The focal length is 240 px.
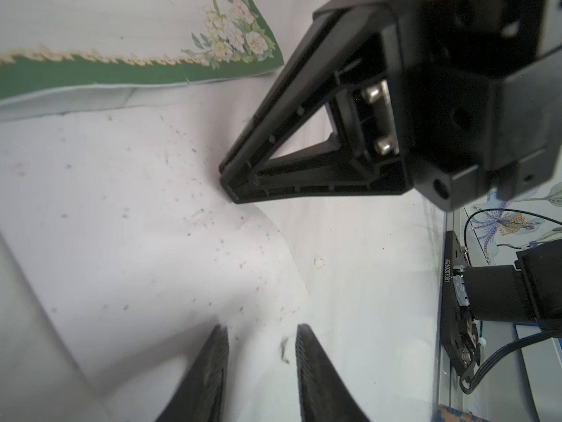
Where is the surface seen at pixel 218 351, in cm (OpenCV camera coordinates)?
(-2.2, 4.5, 8.1)

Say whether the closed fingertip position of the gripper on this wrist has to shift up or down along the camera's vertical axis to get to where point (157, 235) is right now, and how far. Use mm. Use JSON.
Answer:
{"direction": "up", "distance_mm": 39}

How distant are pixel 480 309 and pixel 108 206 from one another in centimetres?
39.9

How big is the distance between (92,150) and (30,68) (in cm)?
3.0

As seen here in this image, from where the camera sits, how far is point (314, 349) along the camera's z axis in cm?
8.1

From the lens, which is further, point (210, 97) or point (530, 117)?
point (210, 97)

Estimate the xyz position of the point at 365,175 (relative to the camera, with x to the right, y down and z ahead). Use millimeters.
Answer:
(34, -14, 99)

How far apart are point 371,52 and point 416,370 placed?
25.4cm

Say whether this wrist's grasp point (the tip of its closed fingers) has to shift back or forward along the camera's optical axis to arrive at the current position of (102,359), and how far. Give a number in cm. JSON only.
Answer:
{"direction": "back", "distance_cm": 2.4}

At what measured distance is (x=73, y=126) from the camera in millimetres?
77

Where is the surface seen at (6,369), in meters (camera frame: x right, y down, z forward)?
(-0.072, 0.039, 0.057)

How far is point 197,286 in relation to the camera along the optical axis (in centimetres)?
9.7

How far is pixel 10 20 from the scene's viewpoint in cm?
7.0

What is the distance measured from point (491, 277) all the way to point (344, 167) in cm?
32.7

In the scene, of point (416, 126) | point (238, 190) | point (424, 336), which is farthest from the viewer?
point (424, 336)

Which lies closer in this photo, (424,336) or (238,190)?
(238,190)

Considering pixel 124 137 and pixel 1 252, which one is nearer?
pixel 1 252

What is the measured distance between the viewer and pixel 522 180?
0.070m

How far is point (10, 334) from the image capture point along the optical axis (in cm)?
5.9

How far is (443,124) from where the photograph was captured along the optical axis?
3.02 inches

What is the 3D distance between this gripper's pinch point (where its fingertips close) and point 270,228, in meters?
0.055

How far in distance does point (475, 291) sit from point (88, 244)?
15.82 inches

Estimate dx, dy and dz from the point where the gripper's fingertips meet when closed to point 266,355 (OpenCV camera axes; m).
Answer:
(0.000, 0.017, 0.019)

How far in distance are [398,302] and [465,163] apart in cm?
19.2

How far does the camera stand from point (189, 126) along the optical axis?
110mm

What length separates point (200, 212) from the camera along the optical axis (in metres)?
0.105

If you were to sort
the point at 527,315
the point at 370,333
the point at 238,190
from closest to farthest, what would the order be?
the point at 238,190, the point at 370,333, the point at 527,315
